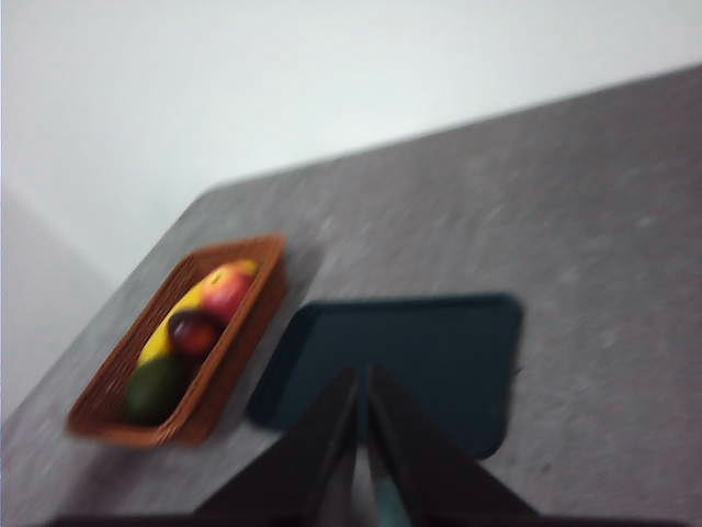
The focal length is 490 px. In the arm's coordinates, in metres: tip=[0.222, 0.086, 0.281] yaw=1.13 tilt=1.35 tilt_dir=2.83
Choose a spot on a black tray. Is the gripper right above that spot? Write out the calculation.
Black tray: at (405, 362)
Where the gripper would land: below the picture
Gap right in the picture ~ -0.084 m
Gap up in the picture ~ 0.244 m
Picture right, in the arm's axes = (cos(yaw), sin(yaw)) = (cos(1.13), sin(1.13)) = (0.427, 0.904)
Picture up, in the arm's axes = (-sin(yaw), cos(yaw)) = (-0.904, 0.427)
Move = gap right * picture right + gap up * picture up = -0.084 * (0.427, 0.904) + 0.244 * (-0.904, 0.427) = (-0.256, 0.028) m
Target = tip + move = (0.222, 0.086) + (-0.256, 0.028) = (-0.034, 0.114) m
Distance to move = sqrt((-0.256)**2 + 0.028**2) = 0.258 m
Lined up (within 0.02 m)? 0.258 >= 0.02, so no
